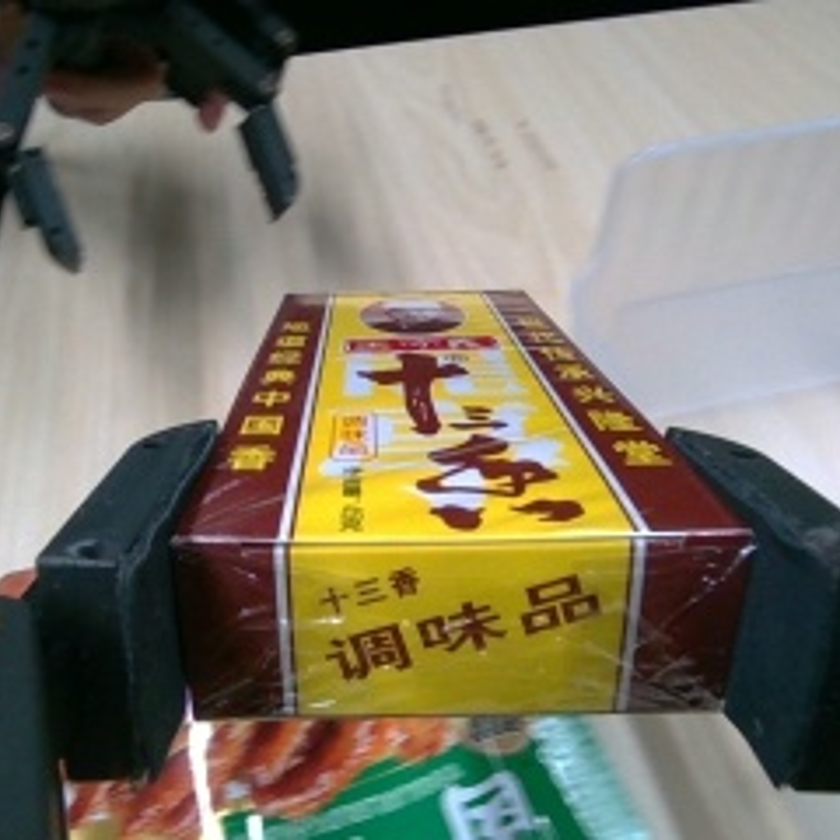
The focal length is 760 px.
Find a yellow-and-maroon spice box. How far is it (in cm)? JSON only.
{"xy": [460, 551], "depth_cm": 7.7}
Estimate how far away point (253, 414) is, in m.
0.110
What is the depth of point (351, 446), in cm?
9.6
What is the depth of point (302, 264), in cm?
36.0
